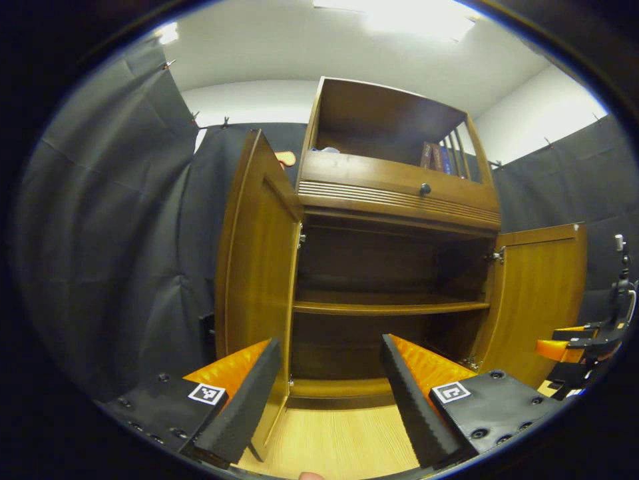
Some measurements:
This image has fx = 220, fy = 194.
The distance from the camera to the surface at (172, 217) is 35.0 inches.
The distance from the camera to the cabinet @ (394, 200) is 17.9 inches.
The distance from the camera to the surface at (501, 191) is 42.2 inches.
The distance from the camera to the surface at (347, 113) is 29.6 inches.
